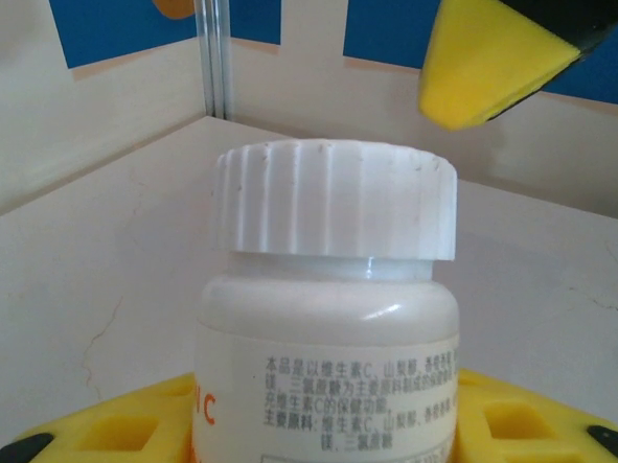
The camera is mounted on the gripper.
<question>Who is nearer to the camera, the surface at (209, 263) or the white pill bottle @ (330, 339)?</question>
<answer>The white pill bottle @ (330, 339) is the nearer one.</answer>
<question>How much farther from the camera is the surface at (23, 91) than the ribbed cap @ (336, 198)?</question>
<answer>About 412 mm further away.</answer>
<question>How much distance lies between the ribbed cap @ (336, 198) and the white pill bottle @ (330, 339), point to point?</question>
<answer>That's roughly 18 mm.</answer>
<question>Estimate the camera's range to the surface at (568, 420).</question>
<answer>Somewhere near 62 mm.</answer>
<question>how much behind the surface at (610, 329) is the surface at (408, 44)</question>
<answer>By about 222 mm.</answer>
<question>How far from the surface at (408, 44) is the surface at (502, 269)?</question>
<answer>I get 353 mm.</answer>
